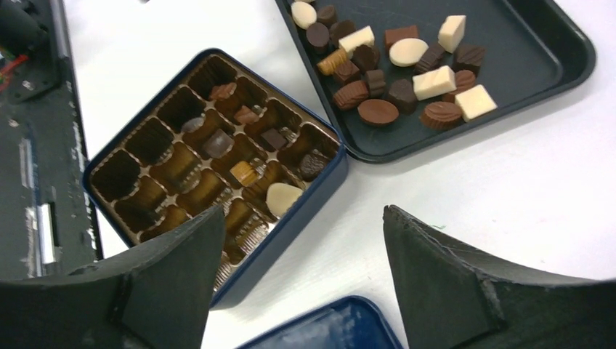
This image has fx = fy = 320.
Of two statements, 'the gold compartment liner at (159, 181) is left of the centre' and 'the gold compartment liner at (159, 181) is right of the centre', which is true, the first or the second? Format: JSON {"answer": "the first"}
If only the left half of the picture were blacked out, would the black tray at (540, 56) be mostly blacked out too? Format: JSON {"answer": "no"}
